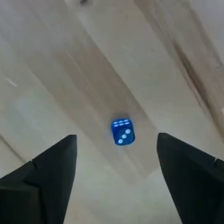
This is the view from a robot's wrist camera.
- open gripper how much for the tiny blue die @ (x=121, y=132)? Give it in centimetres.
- Approx. 1.4 cm
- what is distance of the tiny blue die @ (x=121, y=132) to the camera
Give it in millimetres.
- Approx. 130 mm
